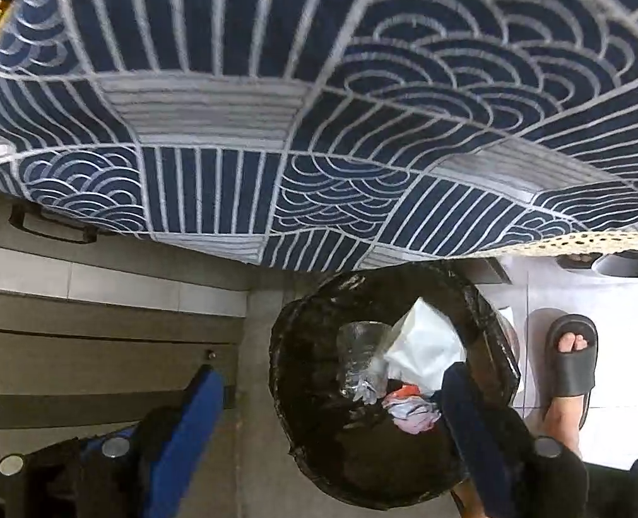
Where in the image can you see a black-lined trash bin? If something is missing from the image, reply 'can't see it'.
(296, 424)

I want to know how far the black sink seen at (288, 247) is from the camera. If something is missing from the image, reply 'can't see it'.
can't see it

Say whether the pink-and-orange crumpled wrapper is located less than 28 cm from the camera that shot this. If something is missing from the image, reply 'can't see it'.
no

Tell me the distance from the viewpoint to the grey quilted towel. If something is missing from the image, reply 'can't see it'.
can't see it

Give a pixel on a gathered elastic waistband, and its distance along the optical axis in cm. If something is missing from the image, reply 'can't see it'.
can't see it

How distant is the white paper bag seen at (422, 345) from the spot at pixel (440, 379)? If something is missing from the image, reply 'can't see it'.
~4.0 cm

Estimate the distance that separates the spot at pixel (264, 330) and the grey slipper seen at (573, 361). If something is missing from the image, reply 'can't see it'.
~80.2 cm

Based on this photo, what's the distance between the spot at pixel (555, 159) and the spot at pixel (267, 218)?
~16.3 cm

